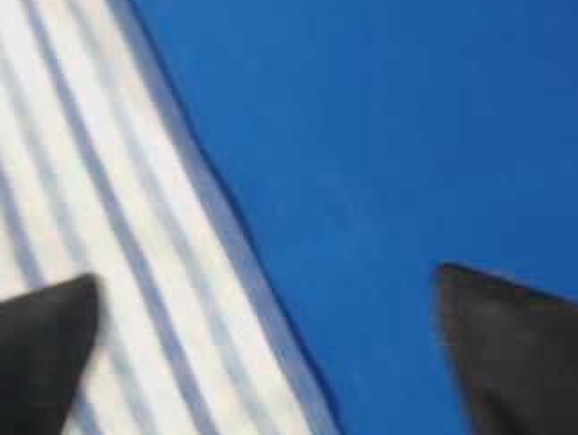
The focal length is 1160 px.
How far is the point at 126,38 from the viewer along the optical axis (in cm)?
36.3

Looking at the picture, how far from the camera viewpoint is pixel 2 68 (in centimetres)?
35.4

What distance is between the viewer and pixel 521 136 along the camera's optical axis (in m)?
0.347

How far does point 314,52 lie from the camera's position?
0.361 metres

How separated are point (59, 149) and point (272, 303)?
3.14 inches

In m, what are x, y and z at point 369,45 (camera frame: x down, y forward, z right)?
(-0.053, 0.363, 0.025)

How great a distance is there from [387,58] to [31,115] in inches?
4.31

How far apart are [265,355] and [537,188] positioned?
0.311 ft

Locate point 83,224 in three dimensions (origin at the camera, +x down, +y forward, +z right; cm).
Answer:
(0.2, 32.7, -5.8)

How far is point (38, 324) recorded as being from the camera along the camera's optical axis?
129 mm

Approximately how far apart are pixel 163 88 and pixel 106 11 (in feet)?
0.118

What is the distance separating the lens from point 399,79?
1.170 feet

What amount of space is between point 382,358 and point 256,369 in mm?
33

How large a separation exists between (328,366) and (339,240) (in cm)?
3.9

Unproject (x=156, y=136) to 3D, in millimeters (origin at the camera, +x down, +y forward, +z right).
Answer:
(-24, 343, -39)

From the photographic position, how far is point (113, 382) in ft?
0.991

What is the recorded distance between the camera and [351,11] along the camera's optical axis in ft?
1.216

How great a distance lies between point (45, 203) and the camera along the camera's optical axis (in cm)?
33.0
